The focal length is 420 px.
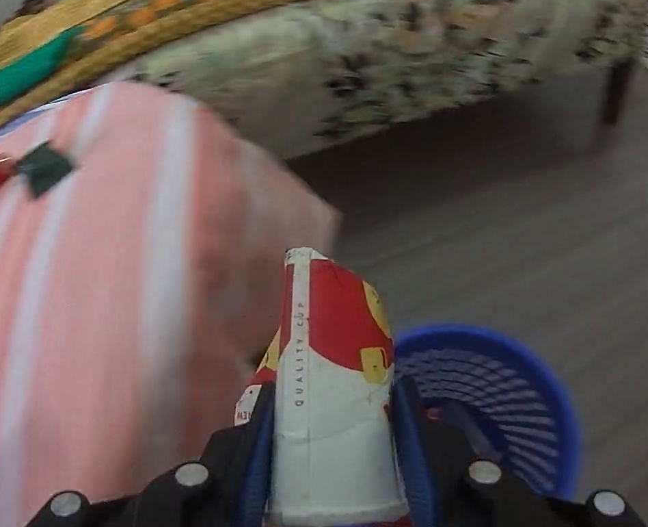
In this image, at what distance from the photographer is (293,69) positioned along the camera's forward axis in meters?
0.587

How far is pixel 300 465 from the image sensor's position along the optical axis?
91 mm

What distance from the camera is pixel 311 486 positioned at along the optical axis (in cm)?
8.7

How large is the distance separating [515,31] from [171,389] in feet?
2.562

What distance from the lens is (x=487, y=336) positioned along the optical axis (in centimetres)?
40.0

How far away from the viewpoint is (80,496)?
0.209ft

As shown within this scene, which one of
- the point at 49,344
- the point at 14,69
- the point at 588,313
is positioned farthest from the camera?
the point at 588,313

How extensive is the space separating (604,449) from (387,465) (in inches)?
25.44

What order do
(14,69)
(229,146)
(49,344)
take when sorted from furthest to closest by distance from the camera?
1. (14,69)
2. (229,146)
3. (49,344)

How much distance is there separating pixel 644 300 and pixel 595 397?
0.808 feet

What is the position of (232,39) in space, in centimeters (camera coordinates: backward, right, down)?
(-55.2, -13.5, -33.4)

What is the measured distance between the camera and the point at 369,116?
0.696 m

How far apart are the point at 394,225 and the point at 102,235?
2.123 ft

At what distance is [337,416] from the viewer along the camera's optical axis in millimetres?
100

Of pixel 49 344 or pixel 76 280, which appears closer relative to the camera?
pixel 49 344

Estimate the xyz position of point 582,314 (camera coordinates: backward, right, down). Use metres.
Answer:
(-0.655, 0.466, 0.085)

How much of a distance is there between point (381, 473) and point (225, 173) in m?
0.265

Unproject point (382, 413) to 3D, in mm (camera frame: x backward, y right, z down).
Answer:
(-103, 15, 38)

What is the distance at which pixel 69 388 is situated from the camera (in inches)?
7.77

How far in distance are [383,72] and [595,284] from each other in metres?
0.549

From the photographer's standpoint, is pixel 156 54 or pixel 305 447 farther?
pixel 156 54

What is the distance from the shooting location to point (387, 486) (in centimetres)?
8.9
